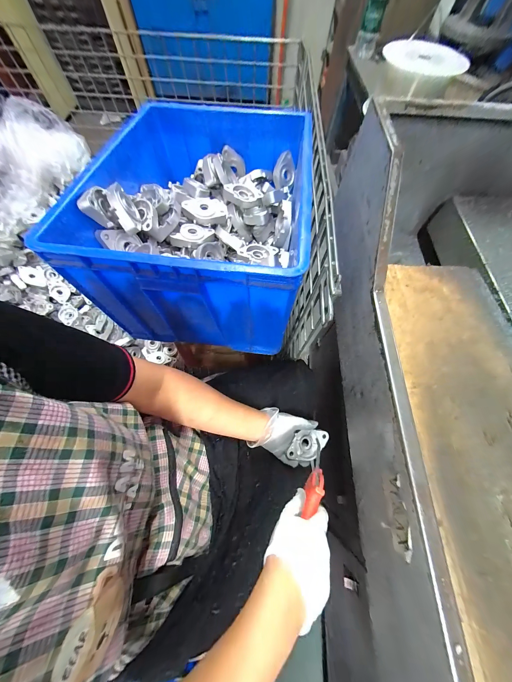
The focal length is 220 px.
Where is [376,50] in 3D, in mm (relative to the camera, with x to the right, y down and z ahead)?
(752, -1810, 1350)

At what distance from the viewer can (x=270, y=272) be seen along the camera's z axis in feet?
0.96

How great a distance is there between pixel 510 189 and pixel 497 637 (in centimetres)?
76.0

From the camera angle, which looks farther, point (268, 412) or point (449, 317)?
point (268, 412)

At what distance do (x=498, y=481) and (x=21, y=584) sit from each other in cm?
43.0

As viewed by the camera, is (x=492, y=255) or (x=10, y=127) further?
(x=10, y=127)

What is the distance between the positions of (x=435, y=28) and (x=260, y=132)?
189.8 cm

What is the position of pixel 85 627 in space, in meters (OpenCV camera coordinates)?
(-0.137, 0.230, 0.174)

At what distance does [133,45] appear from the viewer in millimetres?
758

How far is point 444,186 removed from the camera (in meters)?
0.48

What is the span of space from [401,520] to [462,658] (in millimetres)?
86

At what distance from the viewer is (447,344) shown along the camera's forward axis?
30.4cm

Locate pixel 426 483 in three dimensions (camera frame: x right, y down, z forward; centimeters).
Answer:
(17.1, 14.3, 21.8)

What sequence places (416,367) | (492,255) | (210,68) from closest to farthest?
(416,367) < (492,255) < (210,68)

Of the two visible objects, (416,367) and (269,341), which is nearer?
(416,367)

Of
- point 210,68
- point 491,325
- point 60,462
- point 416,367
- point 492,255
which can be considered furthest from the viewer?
point 210,68

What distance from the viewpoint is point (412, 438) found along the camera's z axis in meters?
0.24

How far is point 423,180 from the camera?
0.47 metres

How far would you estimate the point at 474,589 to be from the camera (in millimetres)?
201

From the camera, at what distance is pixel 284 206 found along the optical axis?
1.705ft

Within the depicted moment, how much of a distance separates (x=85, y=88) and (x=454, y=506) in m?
1.56

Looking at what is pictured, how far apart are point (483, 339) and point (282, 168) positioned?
60.0 centimetres

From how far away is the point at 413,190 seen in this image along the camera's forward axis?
19.32 inches
